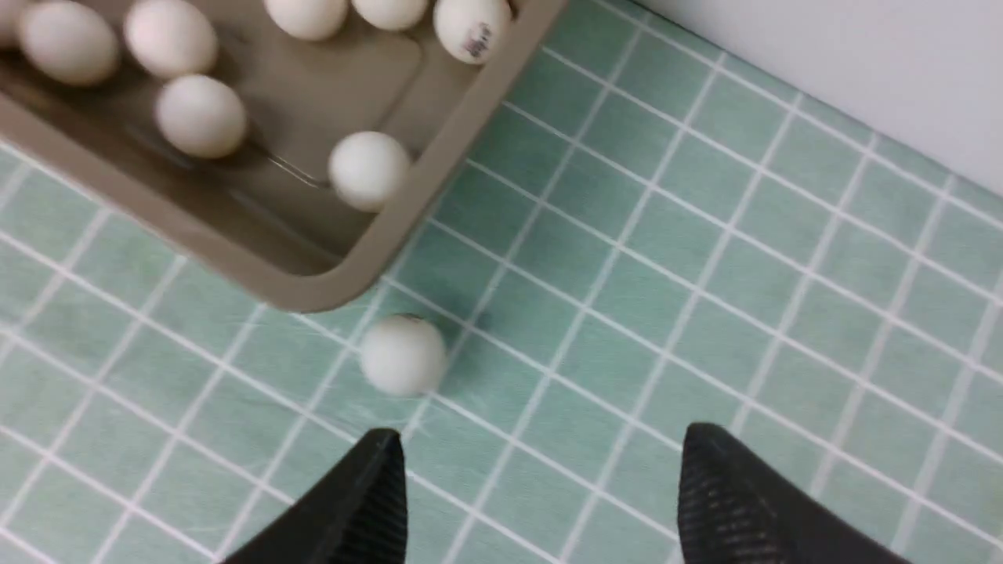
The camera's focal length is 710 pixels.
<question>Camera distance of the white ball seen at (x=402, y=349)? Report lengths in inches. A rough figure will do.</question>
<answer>About 13 in.</answer>
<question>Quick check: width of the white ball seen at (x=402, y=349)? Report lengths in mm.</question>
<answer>I'd put it at 40 mm.</answer>
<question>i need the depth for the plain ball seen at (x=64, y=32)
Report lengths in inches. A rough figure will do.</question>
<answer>13 in or so.</answer>
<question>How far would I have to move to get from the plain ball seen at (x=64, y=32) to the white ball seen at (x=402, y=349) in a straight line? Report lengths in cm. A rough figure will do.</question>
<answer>roughly 22 cm</answer>
